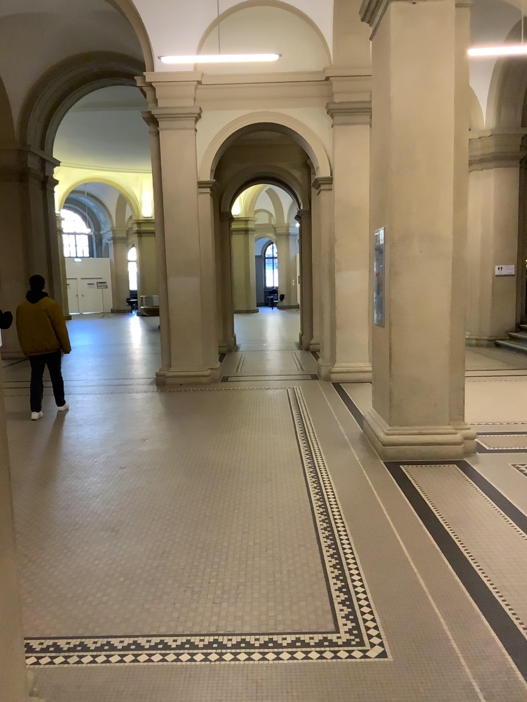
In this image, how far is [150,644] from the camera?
2613 millimetres

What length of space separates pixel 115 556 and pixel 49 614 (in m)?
0.63

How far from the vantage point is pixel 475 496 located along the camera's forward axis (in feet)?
13.9

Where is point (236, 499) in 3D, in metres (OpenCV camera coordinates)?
(-0.19, 1.15, 4.29)

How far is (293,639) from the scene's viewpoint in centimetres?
263

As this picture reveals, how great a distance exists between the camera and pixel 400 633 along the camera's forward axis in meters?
2.66

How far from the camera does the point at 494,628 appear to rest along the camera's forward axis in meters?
2.68

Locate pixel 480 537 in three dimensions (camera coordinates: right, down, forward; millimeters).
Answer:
(1337, 1192, 3580)

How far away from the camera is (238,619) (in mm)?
2787

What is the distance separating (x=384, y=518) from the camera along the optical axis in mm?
3904

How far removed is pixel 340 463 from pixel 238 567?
188 cm

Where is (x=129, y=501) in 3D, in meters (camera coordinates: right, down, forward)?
(-0.98, 1.17, 4.29)

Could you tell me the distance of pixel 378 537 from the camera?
3.63m

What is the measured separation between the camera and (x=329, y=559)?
11.1 ft
